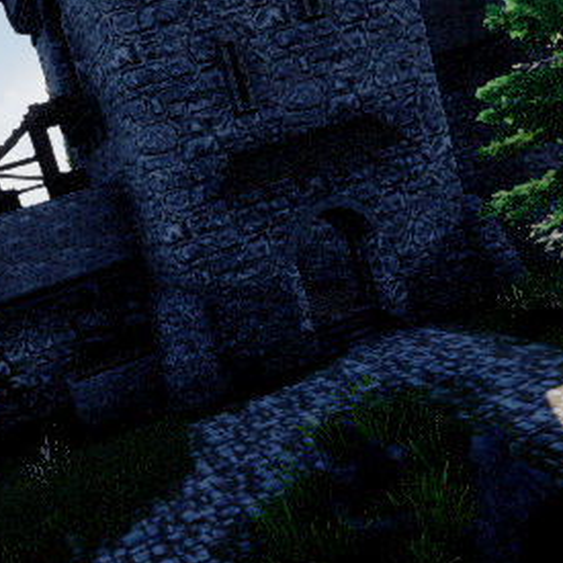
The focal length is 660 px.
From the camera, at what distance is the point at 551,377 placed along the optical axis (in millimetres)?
14464

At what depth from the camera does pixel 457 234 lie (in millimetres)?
22595

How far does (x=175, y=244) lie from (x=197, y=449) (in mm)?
6238

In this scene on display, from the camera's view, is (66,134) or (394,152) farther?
(66,134)

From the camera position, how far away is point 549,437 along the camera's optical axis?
12.1 meters

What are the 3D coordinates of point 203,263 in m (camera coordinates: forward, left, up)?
(18.67, 2.30, 0.51)

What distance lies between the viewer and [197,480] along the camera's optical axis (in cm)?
1318

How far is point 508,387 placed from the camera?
14.5 metres

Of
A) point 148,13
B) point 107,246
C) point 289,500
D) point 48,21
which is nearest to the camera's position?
point 289,500

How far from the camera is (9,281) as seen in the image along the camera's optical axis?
62.3 ft

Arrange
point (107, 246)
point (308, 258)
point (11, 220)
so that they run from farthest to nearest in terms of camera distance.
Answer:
1. point (308, 258)
2. point (107, 246)
3. point (11, 220)

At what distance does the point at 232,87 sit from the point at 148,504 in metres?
11.7

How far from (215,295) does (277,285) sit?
195cm

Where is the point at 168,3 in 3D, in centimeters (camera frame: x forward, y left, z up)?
(1796, 316, 758)

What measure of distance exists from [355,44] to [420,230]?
5981 mm

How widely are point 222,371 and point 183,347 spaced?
51.8 inches

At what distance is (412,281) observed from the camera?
21877mm

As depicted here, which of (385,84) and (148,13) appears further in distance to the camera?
(385,84)

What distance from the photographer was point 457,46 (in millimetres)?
25308

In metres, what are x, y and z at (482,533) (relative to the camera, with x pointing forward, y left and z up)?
(8.09, -2.20, -2.90)

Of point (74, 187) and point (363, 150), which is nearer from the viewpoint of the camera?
point (363, 150)

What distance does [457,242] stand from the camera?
2255 centimetres

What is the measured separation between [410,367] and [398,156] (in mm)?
7374
